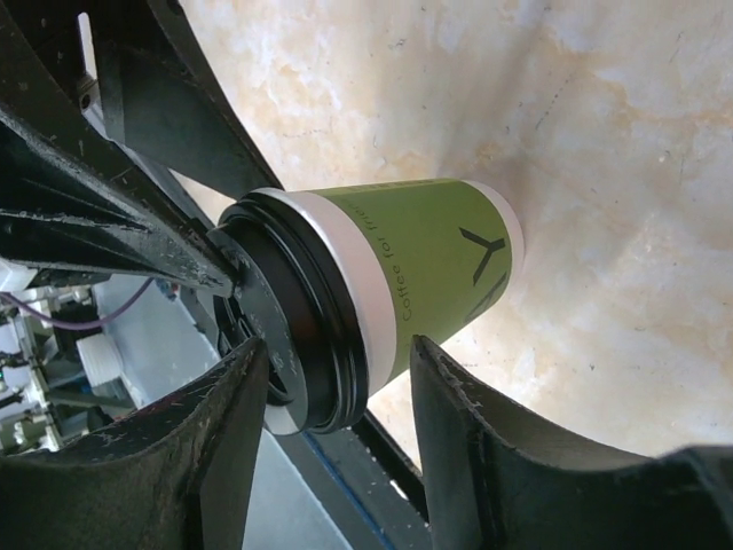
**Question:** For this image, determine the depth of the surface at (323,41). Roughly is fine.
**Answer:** Approximately 28 cm.

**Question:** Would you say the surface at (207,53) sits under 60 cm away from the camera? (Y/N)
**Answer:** Y.

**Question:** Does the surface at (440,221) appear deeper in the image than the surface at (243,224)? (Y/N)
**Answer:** Y.

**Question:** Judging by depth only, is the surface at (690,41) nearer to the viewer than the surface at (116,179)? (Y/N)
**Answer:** N.

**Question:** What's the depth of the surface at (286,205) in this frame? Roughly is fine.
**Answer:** Approximately 15 cm.

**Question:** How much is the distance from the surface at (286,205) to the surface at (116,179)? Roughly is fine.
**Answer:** Approximately 5 cm.

